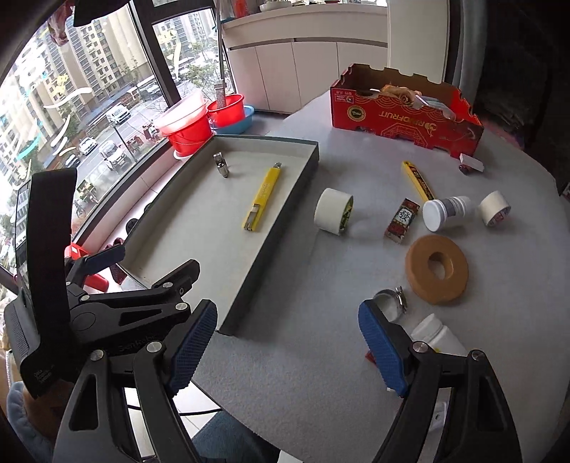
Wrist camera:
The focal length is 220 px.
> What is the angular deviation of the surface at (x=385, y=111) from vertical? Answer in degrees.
2
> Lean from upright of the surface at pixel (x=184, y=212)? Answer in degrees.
90
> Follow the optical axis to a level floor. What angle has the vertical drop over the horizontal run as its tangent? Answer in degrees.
54
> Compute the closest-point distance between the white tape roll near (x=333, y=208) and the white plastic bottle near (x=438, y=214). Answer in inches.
4
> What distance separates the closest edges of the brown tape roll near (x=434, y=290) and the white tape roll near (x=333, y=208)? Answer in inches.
3
